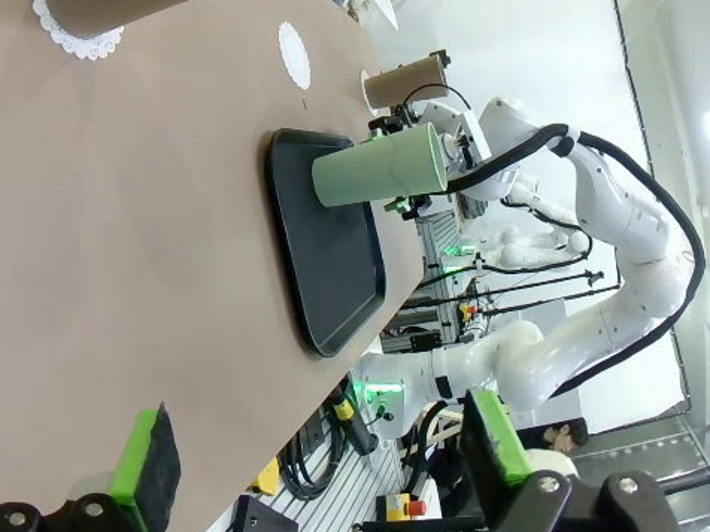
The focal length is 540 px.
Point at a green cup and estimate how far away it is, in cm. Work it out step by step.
Location: (401, 163)
Edge pixels: (372, 138), (384, 198)
Apparent span = √((384 − 372)² + (198 − 138)²) = 61 px
True span ≈ 7.4 cm
Distance from the camera = focal length × true span ÷ apparent span = 540 × 7.4 ÷ 61 = 65.5 cm
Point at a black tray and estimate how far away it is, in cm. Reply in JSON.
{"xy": [328, 245], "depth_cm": 69.1}
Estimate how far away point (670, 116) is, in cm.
341.1
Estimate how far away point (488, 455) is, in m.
0.113
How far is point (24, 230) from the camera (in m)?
0.262
